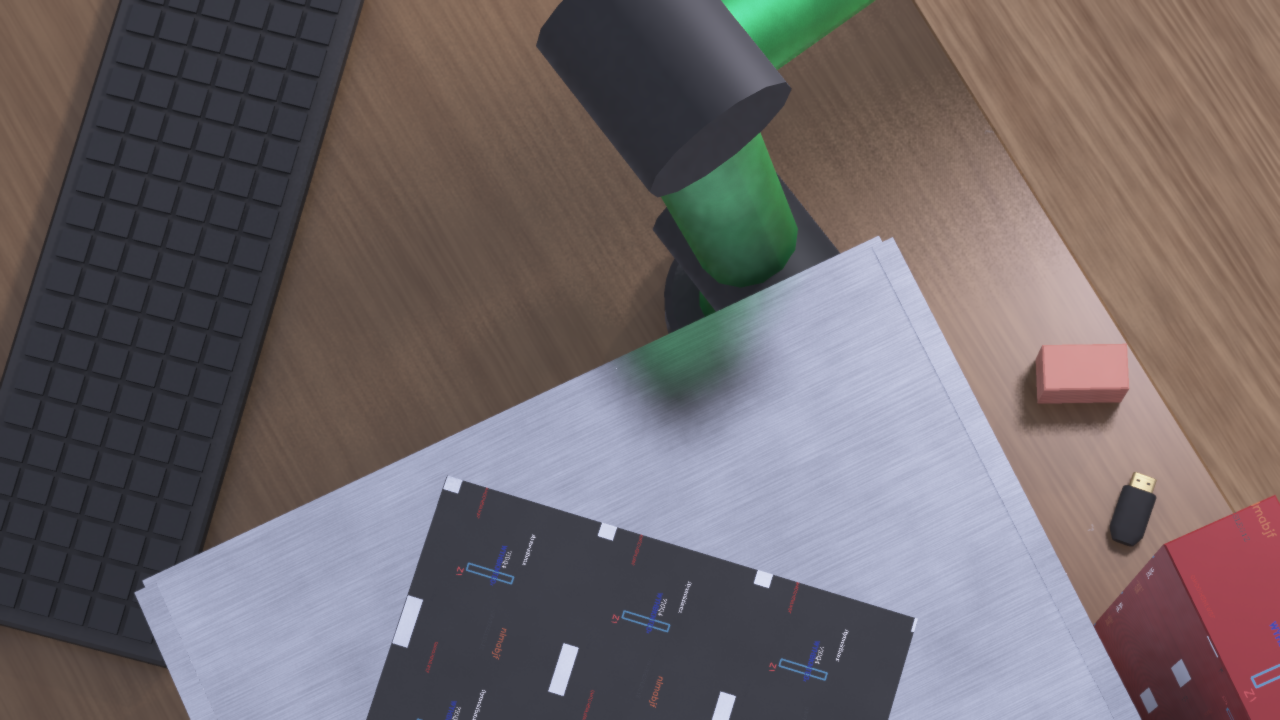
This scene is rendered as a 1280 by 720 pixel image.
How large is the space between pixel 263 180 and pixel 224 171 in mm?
23

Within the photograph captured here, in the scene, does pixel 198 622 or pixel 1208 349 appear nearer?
pixel 198 622

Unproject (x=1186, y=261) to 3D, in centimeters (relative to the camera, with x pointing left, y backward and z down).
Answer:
(-43.1, -244.0, -7.8)

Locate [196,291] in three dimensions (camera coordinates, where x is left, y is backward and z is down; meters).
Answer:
(0.240, -1.673, -0.037)

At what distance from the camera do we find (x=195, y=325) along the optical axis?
5.465 feet

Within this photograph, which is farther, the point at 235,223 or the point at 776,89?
the point at 235,223

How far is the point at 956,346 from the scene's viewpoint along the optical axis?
5.487 ft

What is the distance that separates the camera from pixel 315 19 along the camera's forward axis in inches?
67.08

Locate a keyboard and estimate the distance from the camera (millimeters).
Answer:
[155,302], 1669 millimeters

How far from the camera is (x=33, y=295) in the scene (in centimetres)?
167.4

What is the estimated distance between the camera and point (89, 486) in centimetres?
165.0

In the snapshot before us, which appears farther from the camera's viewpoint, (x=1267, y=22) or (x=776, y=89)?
(x=1267, y=22)

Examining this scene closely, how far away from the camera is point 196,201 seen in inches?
66.20

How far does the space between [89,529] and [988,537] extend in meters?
0.520

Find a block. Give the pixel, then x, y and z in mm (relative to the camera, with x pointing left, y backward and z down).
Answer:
[1082, 373], at (-234, -1633, 7)

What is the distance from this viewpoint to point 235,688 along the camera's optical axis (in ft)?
4.492

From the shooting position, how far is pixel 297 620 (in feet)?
4.513

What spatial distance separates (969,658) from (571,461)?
0.198 meters

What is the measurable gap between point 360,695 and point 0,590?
34.4cm
